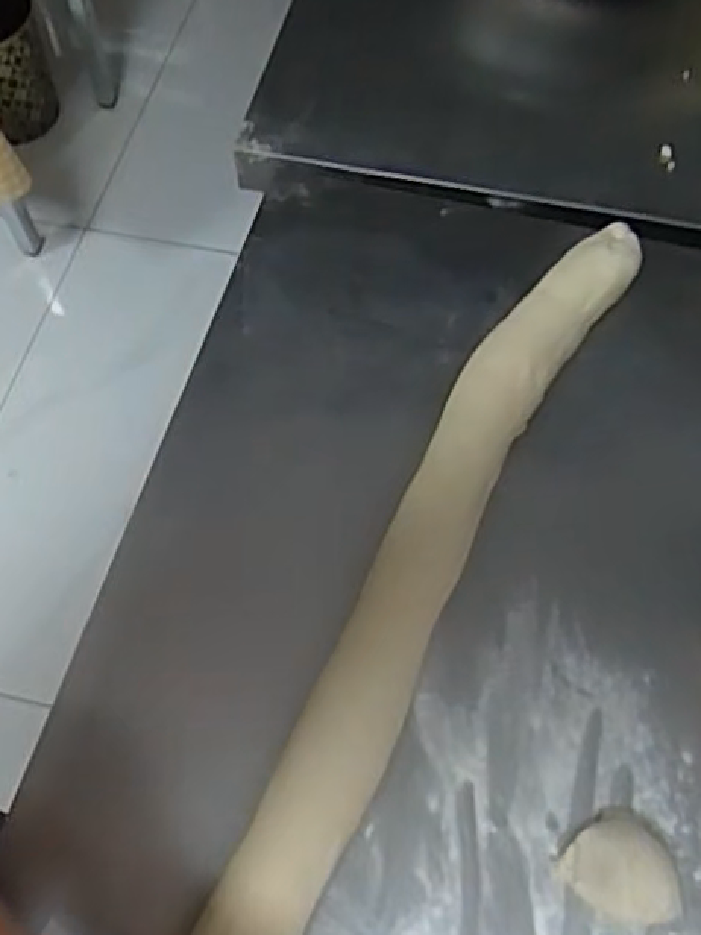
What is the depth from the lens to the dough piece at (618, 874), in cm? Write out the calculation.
Opposite edges: (581, 827), (674, 920)
True span across the view ≈ 6.2 cm
Span in pixels = √((674 - 581)² + (920 - 827)²) = 132 px
Focal length ≈ 930 px
Distance from the camera = focal length · true span / span in pixels = 930 · 6.2 / 132 = 43.7 cm
